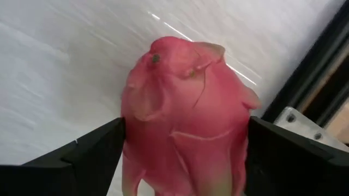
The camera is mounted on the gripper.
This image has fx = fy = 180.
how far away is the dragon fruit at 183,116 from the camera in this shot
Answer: 0.084 m
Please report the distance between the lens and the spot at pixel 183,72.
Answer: 0.085 m
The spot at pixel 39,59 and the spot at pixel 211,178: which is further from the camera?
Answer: the spot at pixel 39,59
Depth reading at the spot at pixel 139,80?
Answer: 0.094 m
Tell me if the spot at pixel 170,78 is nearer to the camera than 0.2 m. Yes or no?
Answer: yes
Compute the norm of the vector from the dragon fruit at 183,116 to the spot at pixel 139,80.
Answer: 0.031 m
